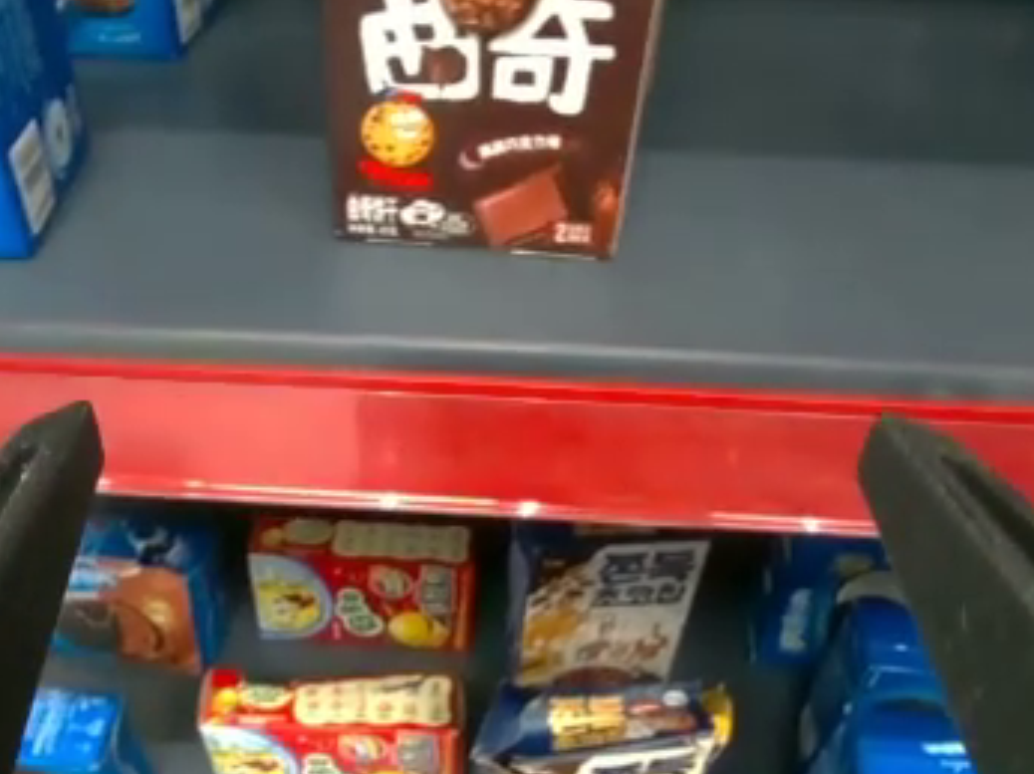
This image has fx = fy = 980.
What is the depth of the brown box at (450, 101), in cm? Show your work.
True size ≈ 8.8 cm
Edge pixels: (330, 101), (641, 101)
Size in pixels = 641 - 330 = 311 px
Depth = focal length · true size / size in pixels = 980 · 8.8 / 311 = 27.7 cm
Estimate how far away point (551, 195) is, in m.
0.292
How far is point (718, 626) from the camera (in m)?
0.682
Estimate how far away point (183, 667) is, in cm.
65.5
